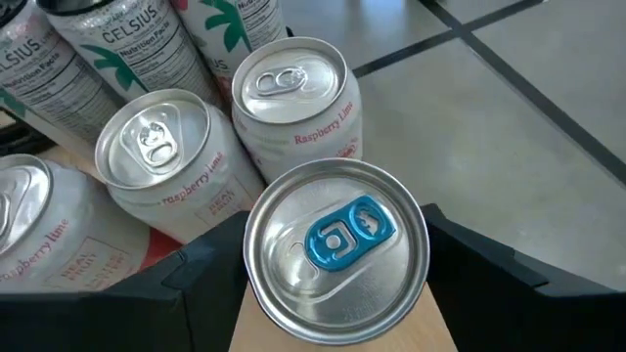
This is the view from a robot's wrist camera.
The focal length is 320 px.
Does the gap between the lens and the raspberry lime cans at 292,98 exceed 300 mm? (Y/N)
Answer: N
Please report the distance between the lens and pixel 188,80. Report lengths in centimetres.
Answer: I'd estimate 19.0 cm.
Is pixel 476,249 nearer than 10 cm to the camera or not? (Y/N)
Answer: Y
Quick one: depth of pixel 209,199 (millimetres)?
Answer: Approximately 148 mm.
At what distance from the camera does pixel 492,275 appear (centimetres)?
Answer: 6.8 cm.
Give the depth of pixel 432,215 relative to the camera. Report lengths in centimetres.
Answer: The depth is 10.0 cm.
